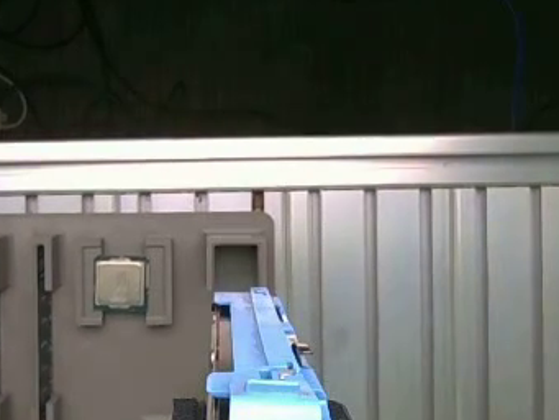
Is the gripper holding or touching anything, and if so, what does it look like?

a light blue plastic part

Not the pixel distance, the real one: how far is the grey parts tray at 122,335 from the ribbed metal table at 520,335 in inches? No need to be exact.

Approx. 11 inches

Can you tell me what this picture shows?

A light blue plastic part is in front of the camera, above a grey tray with a square silver chip in it, on a ribbed metal surface with a dark area behind.

How far back from the lens is the spot at 266,399 in inches? No need to be exact.

Approx. 5 inches

